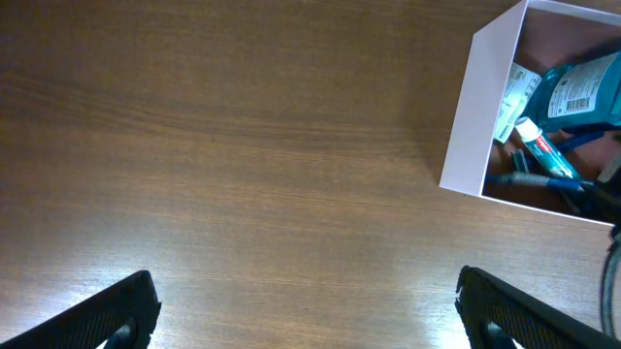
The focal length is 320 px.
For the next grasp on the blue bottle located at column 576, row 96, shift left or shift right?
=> Right.
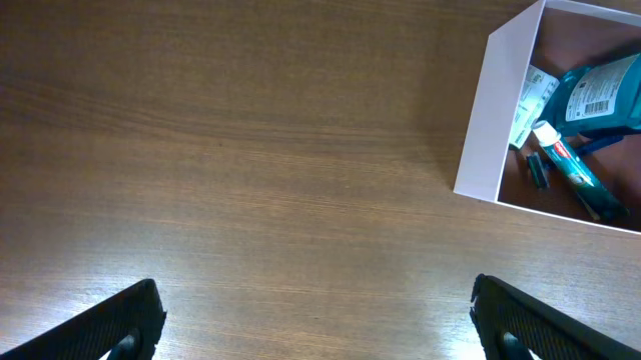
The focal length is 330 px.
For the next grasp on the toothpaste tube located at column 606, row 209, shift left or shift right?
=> Right.
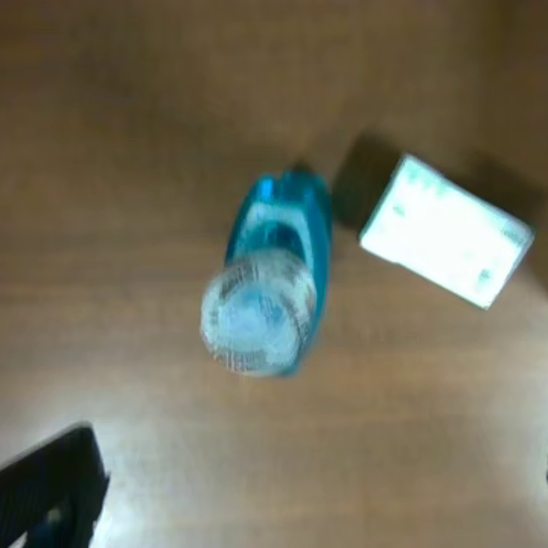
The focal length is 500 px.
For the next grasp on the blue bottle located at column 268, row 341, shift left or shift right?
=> Left.
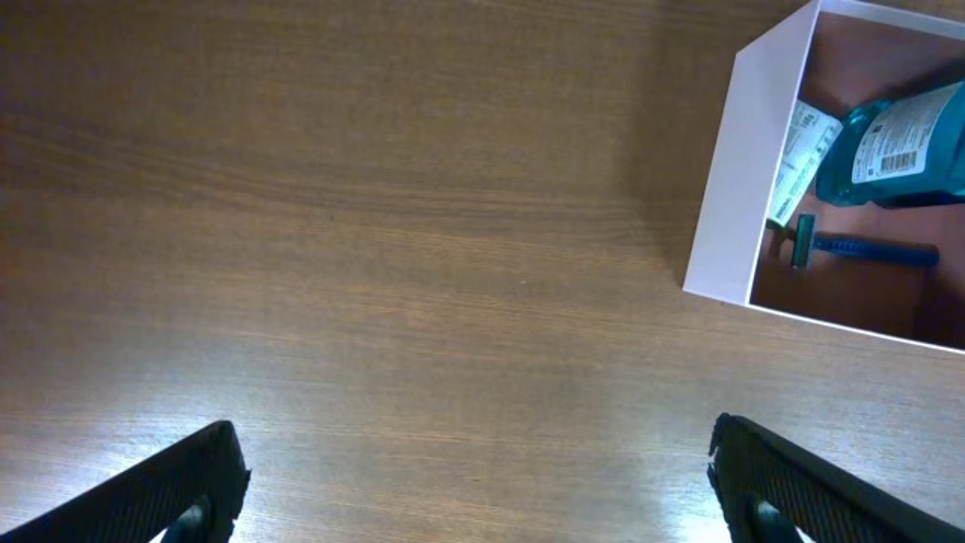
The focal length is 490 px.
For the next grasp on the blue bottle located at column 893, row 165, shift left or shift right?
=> Right.
